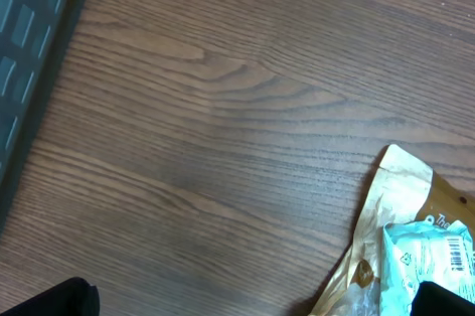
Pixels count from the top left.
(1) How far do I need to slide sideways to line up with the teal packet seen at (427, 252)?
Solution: 13.1 cm right, approximately.
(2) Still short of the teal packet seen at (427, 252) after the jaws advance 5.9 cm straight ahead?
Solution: yep
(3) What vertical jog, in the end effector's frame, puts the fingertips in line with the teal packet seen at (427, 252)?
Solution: Go 7.8 cm down.
